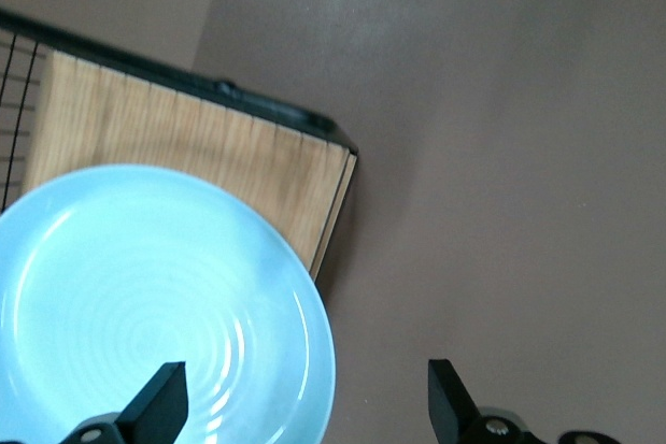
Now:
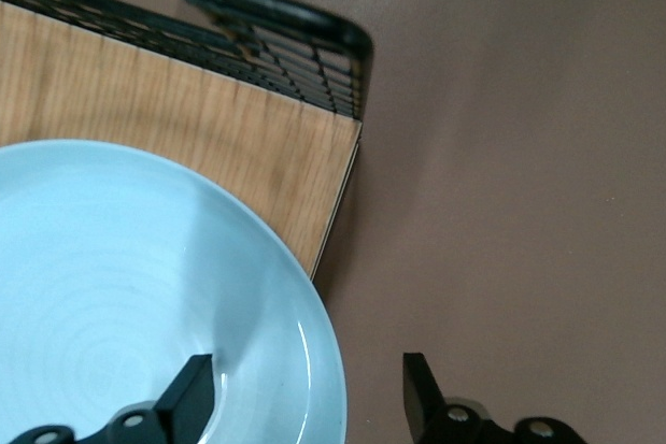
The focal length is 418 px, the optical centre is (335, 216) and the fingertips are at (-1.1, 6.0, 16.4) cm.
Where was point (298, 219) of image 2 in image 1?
[300, 224]
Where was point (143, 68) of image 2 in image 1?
[181, 107]
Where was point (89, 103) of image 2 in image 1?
[139, 134]
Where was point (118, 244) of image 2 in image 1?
[160, 243]
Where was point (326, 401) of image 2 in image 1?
[318, 384]
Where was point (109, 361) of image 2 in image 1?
[152, 333]
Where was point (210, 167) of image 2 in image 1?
[231, 183]
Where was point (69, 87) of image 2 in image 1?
[124, 122]
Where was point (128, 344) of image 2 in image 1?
[167, 321]
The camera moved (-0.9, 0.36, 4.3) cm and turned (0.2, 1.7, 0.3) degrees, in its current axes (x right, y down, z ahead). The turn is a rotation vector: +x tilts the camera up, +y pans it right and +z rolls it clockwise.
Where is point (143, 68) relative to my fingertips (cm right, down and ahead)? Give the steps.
In image 1: (181, 107)
Lens distortion: small
With the camera's turn undone = (181, 107) rotated by (-0.2, -1.7, -0.3) degrees = (166, 108)
Parallax in y = 108 - 68 = 40 px
Pixels from centre = 108 - 216 = -108 px
Depth = (focal length * move down - pixels from centre * move ahead) / parallax = (418 * 0.36 - (-108) * 4.3) / 40 = (150.48 - (-464.4)) / 40 = 614.88 / 40 = 15.4 cm
Right of the camera = (x - centre x) * depth / focal length = (143 - 335) * 15.4 / 418 = -7.1 cm
Down from the camera = (y - centre y) * depth / focal length = (68 - 216) * 15.4 / 418 = -5.5 cm
Offset = (right, down, depth) - fingertips = (-7.1, -5.5, 15.4) - (-1.1, 6.0, 16.4) = (-6.0, -11.5, -1.0) cm
If I closed now, would that point be between the fingertips? no
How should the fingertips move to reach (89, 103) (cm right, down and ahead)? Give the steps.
In image 1: (139, 134)
Lens distortion: small
With the camera's turn undone = (139, 134) rotated by (-0.2, -1.7, -0.3) degrees = (123, 135)
Parallax in x = 123 - 89 = 34 px
Pixels from centre = 123 - 335 = -212 px
Depth = (focal length * move right - pixels from centre * move ahead) / parallax = (418 * (-0.9) - (-212) * 4.3) / 34 = (-376.2 - (-911.6)) / 34 = 535.4 / 34 = 15.7 cm
Right of the camera = (x - centre x) * depth / focal length = (89 - 335) * 15.7 / 418 = -9.2 cm
Down from the camera = (y - centre y) * depth / focal length = (103 - 216) * 15.7 / 418 = -4.2 cm
Offset = (right, down, depth) - fingertips = (-9.2, -4.2, 15.7) - (-1.1, 6.0, 16.4) = (-8.1, -10.2, -0.7) cm
If I closed now, would that point be between the fingertips? no
